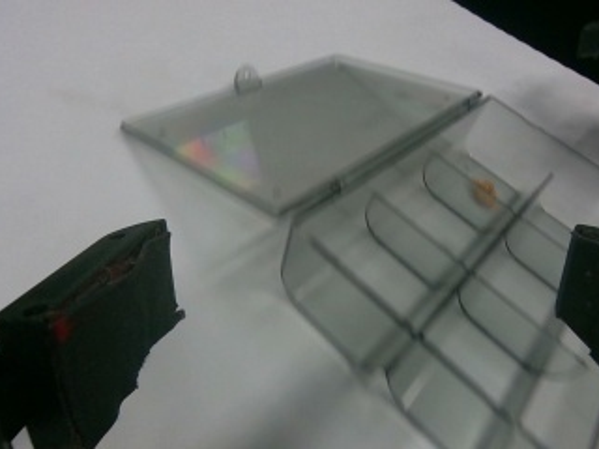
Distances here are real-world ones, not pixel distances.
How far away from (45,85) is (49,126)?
0.124ft

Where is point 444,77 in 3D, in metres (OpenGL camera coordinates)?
(0.129, 0.131, -0.353)

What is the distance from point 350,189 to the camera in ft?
0.57

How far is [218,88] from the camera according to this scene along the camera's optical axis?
27.3cm

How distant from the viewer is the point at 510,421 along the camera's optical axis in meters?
0.16

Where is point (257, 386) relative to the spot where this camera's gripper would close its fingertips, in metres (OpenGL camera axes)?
(-0.033, -0.054, -0.044)

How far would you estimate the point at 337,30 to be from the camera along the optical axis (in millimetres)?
366

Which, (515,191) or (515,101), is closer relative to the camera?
(515,191)

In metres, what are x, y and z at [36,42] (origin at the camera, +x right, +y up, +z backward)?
(-0.165, 0.115, -0.266)

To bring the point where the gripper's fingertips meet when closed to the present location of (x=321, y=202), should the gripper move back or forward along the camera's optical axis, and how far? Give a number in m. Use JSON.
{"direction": "forward", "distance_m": 0.048}

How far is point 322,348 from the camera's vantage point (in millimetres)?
171

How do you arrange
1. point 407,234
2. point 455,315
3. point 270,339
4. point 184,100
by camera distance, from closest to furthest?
1. point 270,339
2. point 455,315
3. point 407,234
4. point 184,100

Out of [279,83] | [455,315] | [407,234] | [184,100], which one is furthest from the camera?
[279,83]

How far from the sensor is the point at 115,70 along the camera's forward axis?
0.26 metres

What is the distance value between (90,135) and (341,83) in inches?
6.99

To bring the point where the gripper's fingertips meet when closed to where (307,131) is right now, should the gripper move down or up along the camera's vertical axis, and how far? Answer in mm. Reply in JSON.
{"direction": "up", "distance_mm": 67}

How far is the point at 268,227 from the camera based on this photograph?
8.15 inches

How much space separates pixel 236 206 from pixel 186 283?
0.05m

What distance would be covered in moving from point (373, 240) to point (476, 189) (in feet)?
0.31

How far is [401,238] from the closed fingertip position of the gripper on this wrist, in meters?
0.11

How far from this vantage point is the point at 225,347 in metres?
0.16

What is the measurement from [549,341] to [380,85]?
22.0 centimetres

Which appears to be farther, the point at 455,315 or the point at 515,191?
the point at 515,191

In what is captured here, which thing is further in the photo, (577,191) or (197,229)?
(577,191)

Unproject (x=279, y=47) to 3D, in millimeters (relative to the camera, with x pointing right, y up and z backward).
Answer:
(-15, 141, -324)

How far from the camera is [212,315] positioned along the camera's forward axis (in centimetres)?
17.2

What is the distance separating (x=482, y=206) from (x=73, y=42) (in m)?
0.28
